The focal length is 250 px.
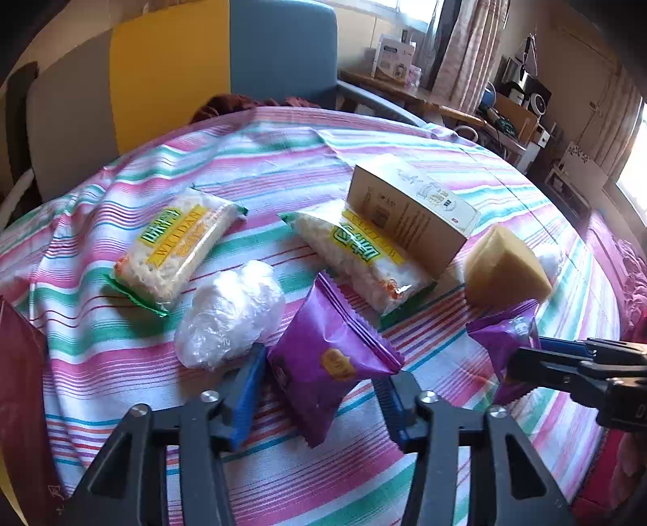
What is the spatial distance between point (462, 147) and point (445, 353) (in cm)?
50.3

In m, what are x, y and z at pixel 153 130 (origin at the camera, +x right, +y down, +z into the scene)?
(-0.496, -0.456, 0.521)

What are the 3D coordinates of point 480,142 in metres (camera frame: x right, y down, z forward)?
(1.109, -0.958, 1.229)

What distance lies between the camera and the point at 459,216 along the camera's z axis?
0.495 feet

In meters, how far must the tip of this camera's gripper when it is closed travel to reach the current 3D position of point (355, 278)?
0.050

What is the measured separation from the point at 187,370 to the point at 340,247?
0.116 meters

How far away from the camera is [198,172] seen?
214 mm

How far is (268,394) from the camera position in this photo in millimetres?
115

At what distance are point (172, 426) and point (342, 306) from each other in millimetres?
80

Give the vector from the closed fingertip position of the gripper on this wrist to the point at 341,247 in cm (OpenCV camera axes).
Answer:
(1.5, -5.7, 2.5)

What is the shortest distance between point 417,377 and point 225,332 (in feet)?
0.356

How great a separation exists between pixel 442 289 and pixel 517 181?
0.484 meters

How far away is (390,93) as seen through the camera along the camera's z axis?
0.696 metres

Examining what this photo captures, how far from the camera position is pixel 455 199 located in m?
0.165

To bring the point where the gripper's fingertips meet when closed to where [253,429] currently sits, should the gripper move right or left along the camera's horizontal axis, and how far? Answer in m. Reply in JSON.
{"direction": "left", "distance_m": 0.031}

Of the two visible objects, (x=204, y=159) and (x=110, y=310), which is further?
(x=204, y=159)

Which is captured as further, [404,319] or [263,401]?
[404,319]

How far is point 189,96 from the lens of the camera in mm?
505

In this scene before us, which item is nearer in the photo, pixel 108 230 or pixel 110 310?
pixel 110 310

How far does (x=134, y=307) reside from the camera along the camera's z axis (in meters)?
0.123

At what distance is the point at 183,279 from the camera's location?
136 mm

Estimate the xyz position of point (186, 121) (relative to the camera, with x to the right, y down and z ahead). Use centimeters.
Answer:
(-39.9, -48.7, 55.8)

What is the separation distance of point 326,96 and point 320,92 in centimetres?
3.0

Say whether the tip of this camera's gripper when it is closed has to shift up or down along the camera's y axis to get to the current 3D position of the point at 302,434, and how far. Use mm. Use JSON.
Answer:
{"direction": "down", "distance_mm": 39}

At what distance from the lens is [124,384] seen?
96 mm

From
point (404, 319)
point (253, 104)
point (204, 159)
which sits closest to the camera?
point (404, 319)

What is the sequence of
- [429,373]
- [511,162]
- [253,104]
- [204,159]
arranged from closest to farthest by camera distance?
[429,373], [204,159], [253,104], [511,162]
